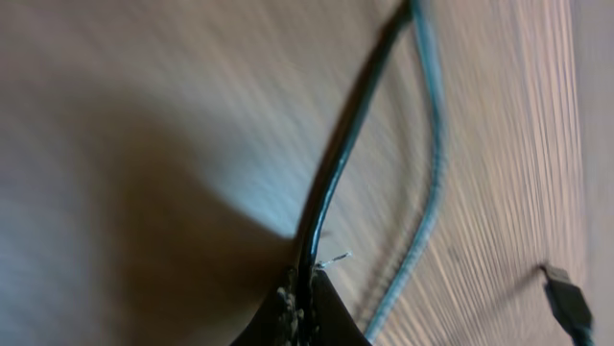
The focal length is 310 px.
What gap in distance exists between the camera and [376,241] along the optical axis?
119 mm

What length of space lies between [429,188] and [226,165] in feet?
0.276

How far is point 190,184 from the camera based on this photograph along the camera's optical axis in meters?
0.082

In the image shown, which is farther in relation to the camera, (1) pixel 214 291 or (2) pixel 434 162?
(2) pixel 434 162

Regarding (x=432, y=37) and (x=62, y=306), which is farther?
(x=432, y=37)

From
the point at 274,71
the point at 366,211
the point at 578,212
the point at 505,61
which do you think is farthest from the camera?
the point at 578,212

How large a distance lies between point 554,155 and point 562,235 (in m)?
0.062

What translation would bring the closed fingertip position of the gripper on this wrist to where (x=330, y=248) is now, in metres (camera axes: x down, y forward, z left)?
(-0.008, 0.013, -0.009)

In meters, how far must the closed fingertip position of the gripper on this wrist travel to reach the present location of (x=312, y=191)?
0.028

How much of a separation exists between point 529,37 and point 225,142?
14.8 centimetres

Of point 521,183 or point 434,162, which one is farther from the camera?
point 521,183

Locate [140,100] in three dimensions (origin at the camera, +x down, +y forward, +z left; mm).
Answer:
(-17, 73, 39)

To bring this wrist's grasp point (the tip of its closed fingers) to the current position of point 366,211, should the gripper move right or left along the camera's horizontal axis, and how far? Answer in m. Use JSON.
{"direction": "right", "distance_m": 0.022}

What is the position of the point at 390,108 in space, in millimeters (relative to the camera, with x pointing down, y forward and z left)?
(-23, 110, -29)

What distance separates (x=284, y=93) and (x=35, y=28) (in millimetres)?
56

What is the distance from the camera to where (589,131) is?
182 millimetres

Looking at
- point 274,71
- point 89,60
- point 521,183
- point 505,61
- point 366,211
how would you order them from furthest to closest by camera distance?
1. point 521,183
2. point 505,61
3. point 366,211
4. point 274,71
5. point 89,60

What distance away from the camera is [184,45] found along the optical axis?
0.075 m

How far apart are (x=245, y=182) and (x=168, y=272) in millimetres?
31

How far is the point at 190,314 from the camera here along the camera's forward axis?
0.088m

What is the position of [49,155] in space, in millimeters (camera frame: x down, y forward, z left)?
(-4, 66, 56)

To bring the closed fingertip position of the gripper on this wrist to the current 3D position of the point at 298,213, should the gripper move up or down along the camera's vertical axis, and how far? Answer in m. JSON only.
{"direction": "up", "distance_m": 0.021}

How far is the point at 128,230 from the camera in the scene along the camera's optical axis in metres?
0.076

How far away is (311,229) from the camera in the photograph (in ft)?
0.328

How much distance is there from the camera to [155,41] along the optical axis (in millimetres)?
72

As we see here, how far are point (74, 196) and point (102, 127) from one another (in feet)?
0.055

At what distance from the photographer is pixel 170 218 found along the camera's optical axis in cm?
8.1
